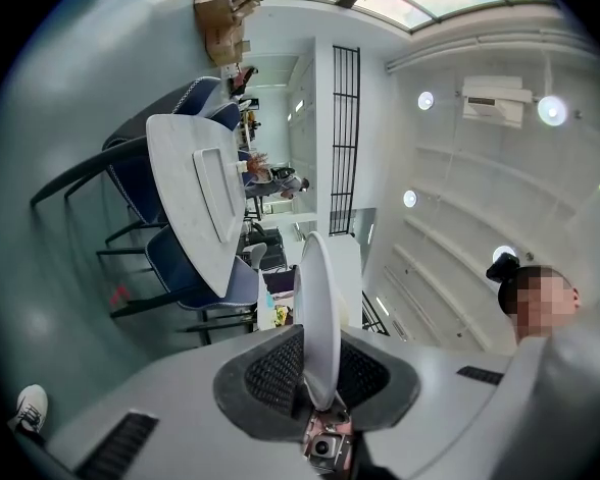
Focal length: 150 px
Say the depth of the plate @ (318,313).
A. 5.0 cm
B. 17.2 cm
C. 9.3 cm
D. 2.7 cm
C.
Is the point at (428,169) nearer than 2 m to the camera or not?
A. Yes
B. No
B.
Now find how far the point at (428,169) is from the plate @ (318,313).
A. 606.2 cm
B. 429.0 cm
A.
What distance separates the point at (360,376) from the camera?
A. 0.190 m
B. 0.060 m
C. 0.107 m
B.
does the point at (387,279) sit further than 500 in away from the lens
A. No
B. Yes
A.
